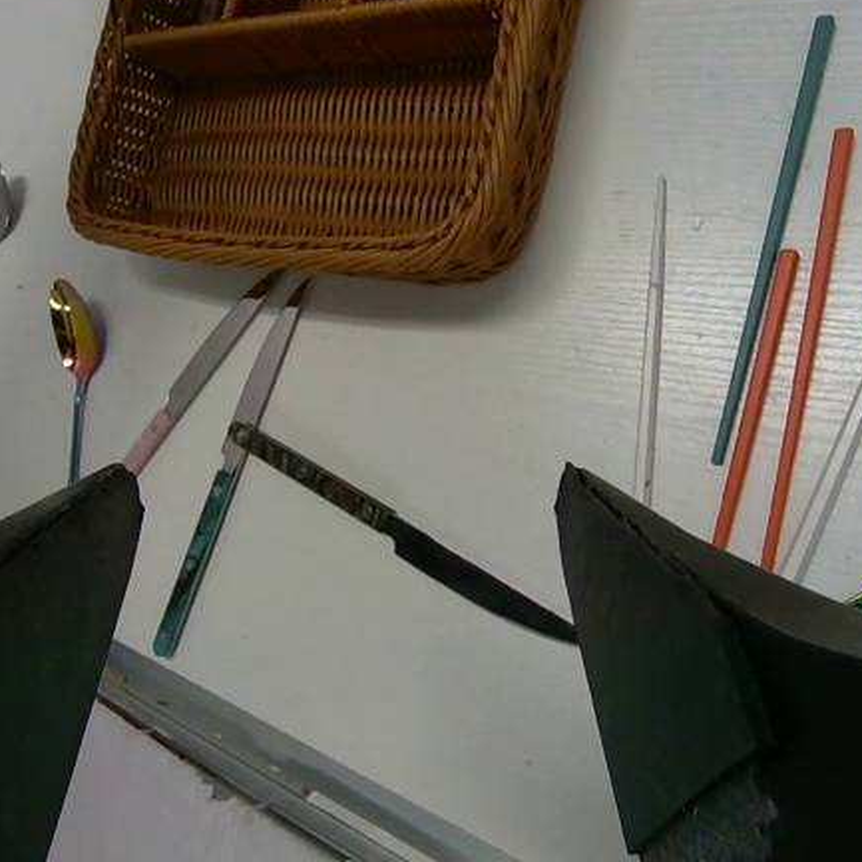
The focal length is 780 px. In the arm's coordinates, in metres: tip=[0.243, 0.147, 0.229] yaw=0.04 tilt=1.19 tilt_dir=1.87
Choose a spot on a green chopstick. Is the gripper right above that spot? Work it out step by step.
Green chopstick: at (825, 26)
Going straight down, the gripper lands at: (642, 534)
Error right in the picture ~ 0.091 m
Error up in the picture ~ 0.202 m
Picture right, in the arm's axes = (cos(yaw), sin(yaw)) = (cos(0.04), sin(0.04)) = (0.999, 0.040)
Picture up, in the arm's axes = (-sin(yaw), cos(yaw)) = (-0.040, 0.999)
Move = error right * picture right + error up * picture up = 0.091 * (0.999, 0.040) + 0.202 * (-0.040, 0.999) = (0.083, 0.205) m
Goal = tip + move = (0.243, 0.147) + (0.083, 0.205) = (0.326, 0.352) m
Distance to move = sqrt(0.083**2 + 0.205**2) = 0.221 m
Lined up (within 0.02 m)? 0.221 >= 0.02, so no
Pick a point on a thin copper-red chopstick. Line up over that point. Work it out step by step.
Thin copper-red chopstick: at (843, 144)
Going straight down, the gripper lands at: (642, 534)
Error right in the picture ~ 0.091 m
Error up in the picture ~ 0.148 m
Picture right, in the arm's axes = (cos(yaw), sin(yaw)) = (cos(0.04), sin(0.04)) = (0.999, 0.040)
Picture up, in the arm's axes = (-sin(yaw), cos(yaw)) = (-0.040, 0.999)
Move = error right * picture right + error up * picture up = 0.091 * (0.999, 0.040) + 0.148 * (-0.040, 0.999) = (0.085, 0.151) m
Goal = tip + move = (0.243, 0.147) + (0.085, 0.151) = (0.328, 0.298) m
Distance to move = sqrt(0.085**2 + 0.151**2) = 0.173 m
Already lined up (within 0.02 m)? 0.173 >= 0.02, so no
